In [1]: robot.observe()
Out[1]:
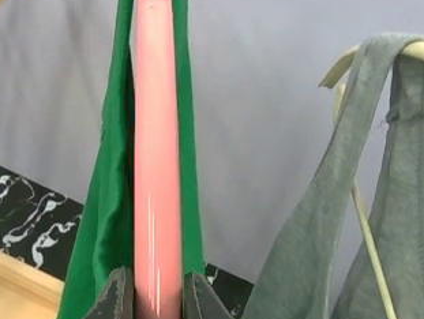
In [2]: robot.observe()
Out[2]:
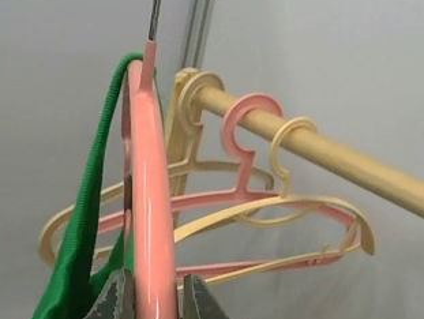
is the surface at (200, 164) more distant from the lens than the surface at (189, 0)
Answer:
No.
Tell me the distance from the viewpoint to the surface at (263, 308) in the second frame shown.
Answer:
About 96.4 centimeters.
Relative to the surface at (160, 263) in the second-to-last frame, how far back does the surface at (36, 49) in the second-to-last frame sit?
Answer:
About 44.8 centimeters.
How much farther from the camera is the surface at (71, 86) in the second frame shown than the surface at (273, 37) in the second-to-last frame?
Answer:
43.9 centimeters.
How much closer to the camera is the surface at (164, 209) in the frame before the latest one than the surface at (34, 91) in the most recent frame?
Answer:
73.1 centimeters.
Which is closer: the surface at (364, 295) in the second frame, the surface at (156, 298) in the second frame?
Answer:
The surface at (156, 298) in the second frame.
